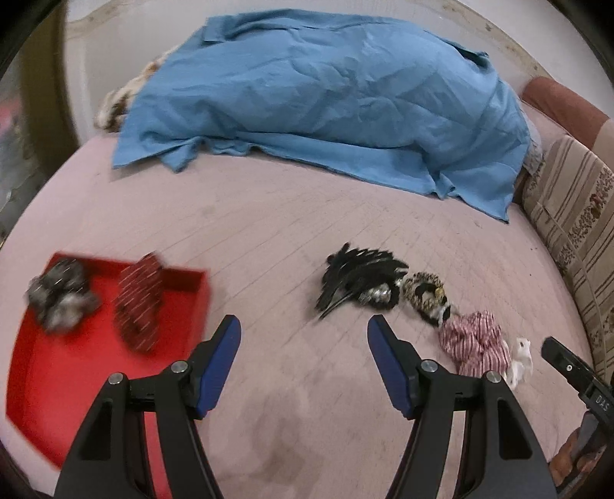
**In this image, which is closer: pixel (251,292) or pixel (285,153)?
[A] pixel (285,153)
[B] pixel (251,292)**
[B]

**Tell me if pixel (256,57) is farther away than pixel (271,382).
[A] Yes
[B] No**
[A]

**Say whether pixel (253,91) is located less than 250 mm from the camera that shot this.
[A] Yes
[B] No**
[B]

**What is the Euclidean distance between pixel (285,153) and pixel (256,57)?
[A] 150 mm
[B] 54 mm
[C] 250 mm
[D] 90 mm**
[C]

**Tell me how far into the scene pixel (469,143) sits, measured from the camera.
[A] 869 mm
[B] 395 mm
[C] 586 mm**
[B]

